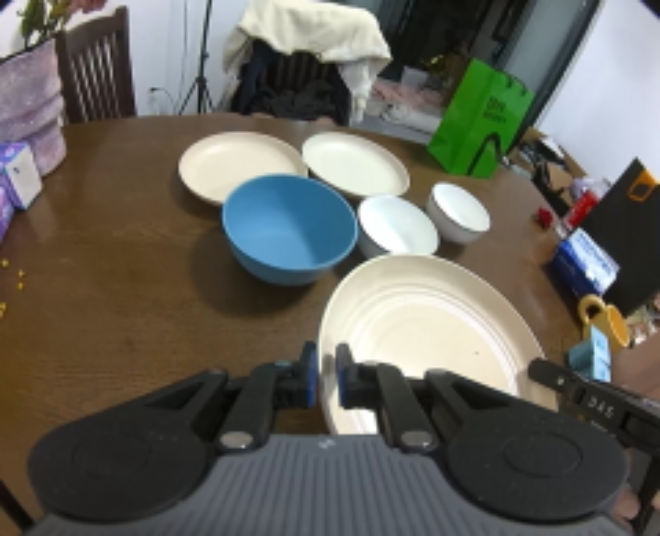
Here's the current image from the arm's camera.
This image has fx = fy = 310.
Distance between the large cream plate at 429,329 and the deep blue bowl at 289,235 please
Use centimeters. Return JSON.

{"answer_cm": 23.5}

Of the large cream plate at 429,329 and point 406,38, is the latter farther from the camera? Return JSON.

{"answer": true}

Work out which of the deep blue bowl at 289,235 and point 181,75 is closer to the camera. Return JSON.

{"answer": "deep blue bowl at 289,235"}

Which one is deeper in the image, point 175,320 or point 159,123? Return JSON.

{"answer": "point 159,123"}

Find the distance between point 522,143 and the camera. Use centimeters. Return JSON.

{"answer_cm": 220.6}

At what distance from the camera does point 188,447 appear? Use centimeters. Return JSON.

{"answer_cm": 5.3}

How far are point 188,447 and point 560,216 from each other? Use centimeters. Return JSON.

{"answer_cm": 161.7}

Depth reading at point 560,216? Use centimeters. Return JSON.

{"answer_cm": 115.3}

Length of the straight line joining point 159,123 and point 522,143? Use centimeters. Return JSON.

{"answer_cm": 283.9}

